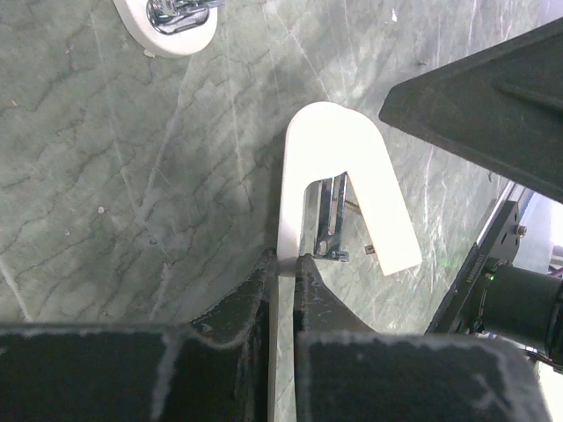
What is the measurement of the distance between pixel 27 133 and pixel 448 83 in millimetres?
118

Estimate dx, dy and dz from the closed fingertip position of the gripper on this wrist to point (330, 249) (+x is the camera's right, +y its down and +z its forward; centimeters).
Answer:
(1.6, -0.3, 0.6)

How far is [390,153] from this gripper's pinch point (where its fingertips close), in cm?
9.7

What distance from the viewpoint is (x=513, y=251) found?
1.258ft

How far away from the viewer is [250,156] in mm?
143

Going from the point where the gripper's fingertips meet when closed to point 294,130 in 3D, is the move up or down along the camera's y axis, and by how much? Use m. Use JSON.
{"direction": "up", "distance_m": 0.046}

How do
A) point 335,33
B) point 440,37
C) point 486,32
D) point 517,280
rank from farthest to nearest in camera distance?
point 517,280 → point 486,32 → point 440,37 → point 335,33

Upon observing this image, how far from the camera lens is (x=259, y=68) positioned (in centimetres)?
14.0

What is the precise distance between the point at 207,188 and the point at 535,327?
28.4 cm

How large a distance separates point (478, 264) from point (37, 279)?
0.324 meters

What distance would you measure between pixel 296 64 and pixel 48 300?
4.59 inches

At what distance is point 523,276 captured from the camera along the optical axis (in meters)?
0.302

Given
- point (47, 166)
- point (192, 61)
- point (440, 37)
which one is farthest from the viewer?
point (440, 37)

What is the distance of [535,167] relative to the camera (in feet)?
0.353

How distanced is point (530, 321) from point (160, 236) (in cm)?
29.3

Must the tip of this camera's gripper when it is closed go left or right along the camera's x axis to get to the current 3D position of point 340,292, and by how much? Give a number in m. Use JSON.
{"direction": "right", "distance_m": 0.028}

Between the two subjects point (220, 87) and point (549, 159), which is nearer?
point (549, 159)

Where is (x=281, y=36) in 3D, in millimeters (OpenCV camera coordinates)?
(0, -66, 144)

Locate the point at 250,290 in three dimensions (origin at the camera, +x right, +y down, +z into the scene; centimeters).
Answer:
(-0.8, 2.1, 10.0)

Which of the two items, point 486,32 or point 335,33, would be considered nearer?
point 335,33

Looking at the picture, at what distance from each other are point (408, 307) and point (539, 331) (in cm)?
11.7

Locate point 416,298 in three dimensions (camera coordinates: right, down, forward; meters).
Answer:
(0.095, 0.062, 0.261)

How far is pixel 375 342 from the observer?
0.032 meters

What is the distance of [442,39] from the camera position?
0.753 feet

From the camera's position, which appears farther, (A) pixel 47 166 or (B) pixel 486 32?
(B) pixel 486 32

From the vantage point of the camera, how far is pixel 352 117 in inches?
5.07

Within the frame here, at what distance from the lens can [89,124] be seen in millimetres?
105
